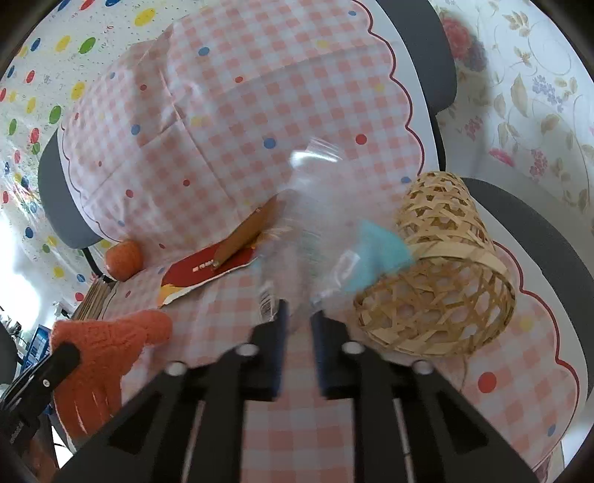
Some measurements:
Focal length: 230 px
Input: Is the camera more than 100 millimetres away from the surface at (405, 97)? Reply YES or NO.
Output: YES
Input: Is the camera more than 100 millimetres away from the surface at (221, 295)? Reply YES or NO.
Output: YES
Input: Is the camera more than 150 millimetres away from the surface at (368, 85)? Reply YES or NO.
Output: YES
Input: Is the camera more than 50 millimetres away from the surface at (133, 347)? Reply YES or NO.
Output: YES
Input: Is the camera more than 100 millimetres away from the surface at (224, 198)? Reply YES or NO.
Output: YES
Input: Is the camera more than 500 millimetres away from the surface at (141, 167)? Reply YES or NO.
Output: NO
